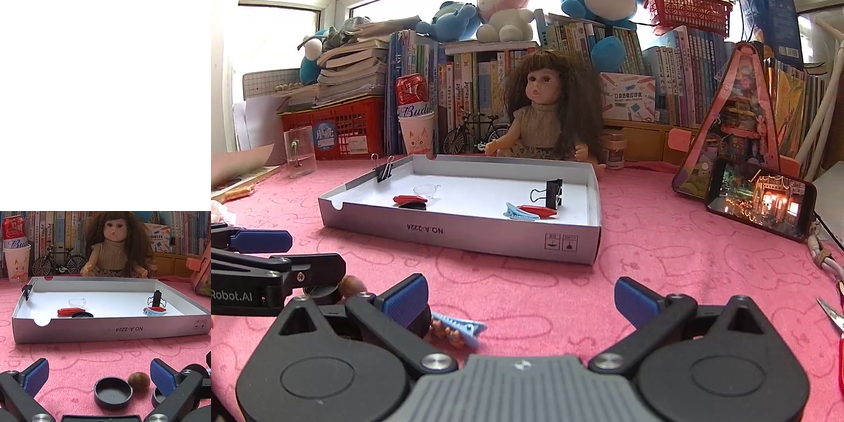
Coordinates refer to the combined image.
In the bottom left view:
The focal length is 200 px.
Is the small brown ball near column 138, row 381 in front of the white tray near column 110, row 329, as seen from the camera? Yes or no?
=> yes
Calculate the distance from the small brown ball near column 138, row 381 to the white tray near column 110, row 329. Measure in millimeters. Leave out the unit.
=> 93
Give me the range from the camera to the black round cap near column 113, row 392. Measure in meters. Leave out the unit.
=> 0.170
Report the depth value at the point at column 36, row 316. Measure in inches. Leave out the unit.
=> 11.9
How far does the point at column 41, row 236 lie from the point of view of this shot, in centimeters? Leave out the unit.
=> 55.4
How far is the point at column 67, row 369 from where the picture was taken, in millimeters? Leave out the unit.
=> 202
